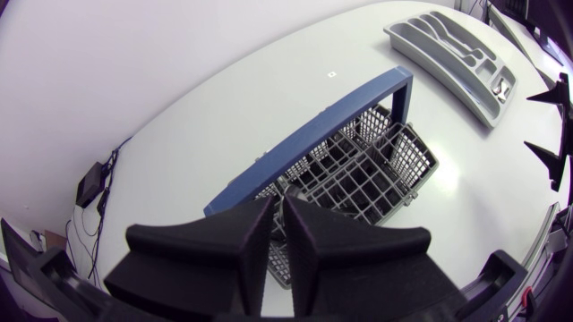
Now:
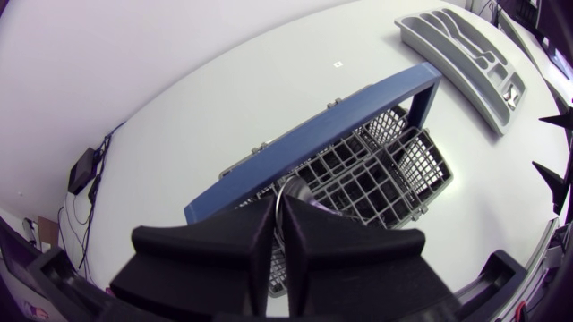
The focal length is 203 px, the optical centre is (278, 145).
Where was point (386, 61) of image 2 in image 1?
[376, 67]
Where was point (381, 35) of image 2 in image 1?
[372, 43]
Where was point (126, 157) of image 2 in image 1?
[134, 170]
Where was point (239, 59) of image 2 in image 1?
[239, 74]
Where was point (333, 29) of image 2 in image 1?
[326, 40]
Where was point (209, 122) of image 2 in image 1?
[214, 135]
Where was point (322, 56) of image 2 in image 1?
[317, 68]
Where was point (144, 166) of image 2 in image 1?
[152, 178]
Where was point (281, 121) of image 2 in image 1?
[280, 130]
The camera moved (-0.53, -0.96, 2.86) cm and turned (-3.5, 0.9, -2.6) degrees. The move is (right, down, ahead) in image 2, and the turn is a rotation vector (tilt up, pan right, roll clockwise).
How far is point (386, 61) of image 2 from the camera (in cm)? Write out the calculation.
Match in image 1: (376, 67)
Lens distortion: too large to triangulate
Estimated depth ~ 37.9 cm
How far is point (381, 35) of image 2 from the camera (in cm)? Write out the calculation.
Match in image 1: (372, 43)
Lens distortion: too large to triangulate
Estimated depth ~ 42.1 cm
